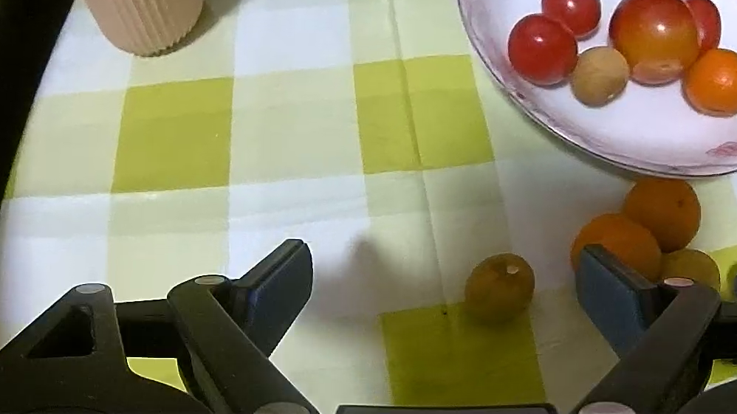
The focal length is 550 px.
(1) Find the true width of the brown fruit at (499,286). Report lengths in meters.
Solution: 0.024
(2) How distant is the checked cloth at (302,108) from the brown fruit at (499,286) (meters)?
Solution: 0.114
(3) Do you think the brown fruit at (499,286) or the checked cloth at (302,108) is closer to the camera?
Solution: brown fruit
